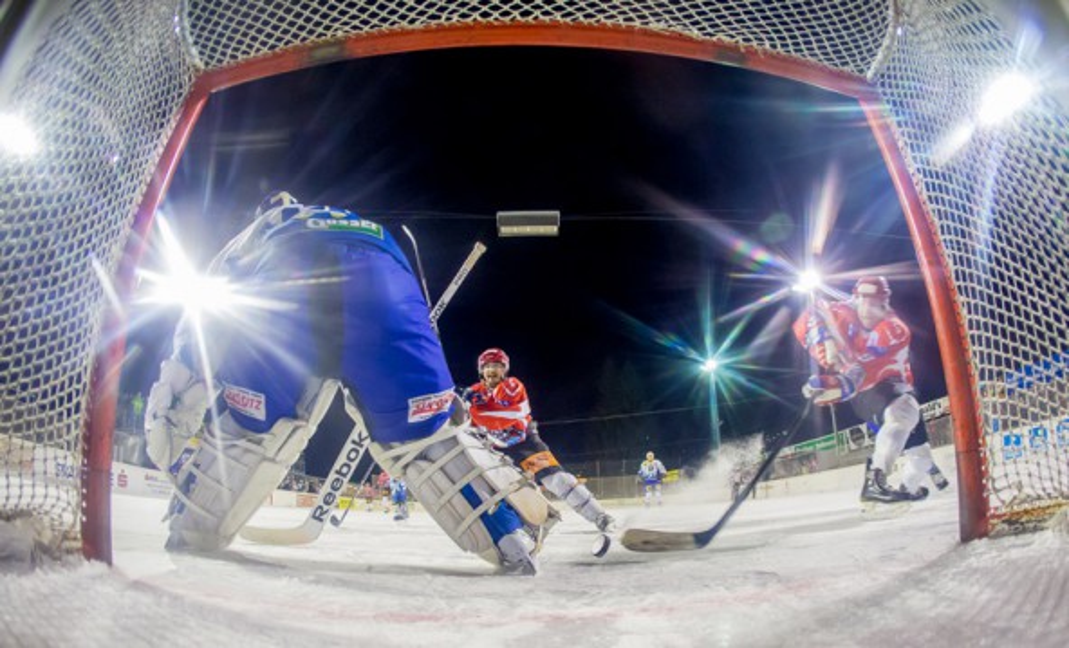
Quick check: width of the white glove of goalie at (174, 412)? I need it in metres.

The true width of the white glove of goalie at (174, 412) is 0.2 metres.

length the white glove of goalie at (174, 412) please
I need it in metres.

The overall length of the white glove of goalie at (174, 412) works out to 0.3 metres.

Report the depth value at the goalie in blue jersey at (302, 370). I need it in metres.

From where the picture was taken, the goalie in blue jersey at (302, 370) is about 2.2 metres away.

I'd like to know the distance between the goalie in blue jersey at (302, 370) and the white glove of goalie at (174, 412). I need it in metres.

The distance of the goalie in blue jersey at (302, 370) from the white glove of goalie at (174, 412) is about 0.4 metres.

